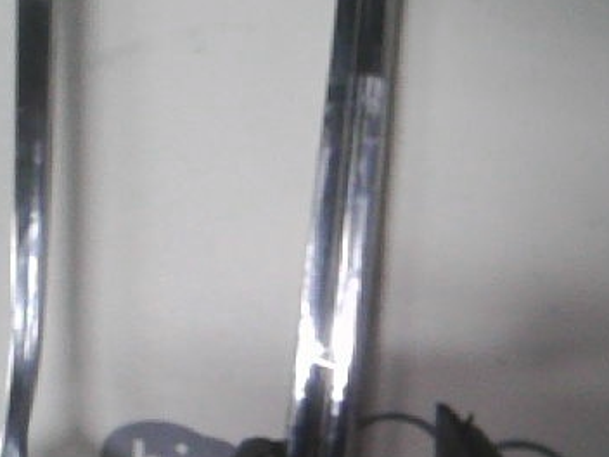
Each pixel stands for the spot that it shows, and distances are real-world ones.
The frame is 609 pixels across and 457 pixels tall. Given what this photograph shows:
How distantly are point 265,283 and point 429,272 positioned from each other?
0.03m

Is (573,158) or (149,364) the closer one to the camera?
(573,158)

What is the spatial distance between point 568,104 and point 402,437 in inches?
2.47

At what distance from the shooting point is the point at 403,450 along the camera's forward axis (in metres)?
0.15

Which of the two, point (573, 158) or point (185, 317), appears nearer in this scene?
point (573, 158)

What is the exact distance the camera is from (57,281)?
0.16m

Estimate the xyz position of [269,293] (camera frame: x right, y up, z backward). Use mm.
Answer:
(-6, -12, -152)

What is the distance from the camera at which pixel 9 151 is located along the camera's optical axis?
0.541 ft

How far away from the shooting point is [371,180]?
14.5cm

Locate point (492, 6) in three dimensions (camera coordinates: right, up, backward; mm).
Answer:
(30, 36, -137)

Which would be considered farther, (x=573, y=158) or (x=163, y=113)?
(x=163, y=113)

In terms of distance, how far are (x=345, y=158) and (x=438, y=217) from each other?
19mm

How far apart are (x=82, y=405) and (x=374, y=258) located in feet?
0.21

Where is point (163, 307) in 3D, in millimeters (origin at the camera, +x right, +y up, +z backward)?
(-26, -15, -158)

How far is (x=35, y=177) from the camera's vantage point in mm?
161

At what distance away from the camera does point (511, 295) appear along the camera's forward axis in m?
0.14

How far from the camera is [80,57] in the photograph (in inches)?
6.26

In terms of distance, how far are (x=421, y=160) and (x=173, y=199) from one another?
4.6cm

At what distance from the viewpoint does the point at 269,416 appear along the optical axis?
6.06 inches

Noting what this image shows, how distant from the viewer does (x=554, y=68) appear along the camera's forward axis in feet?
0.44
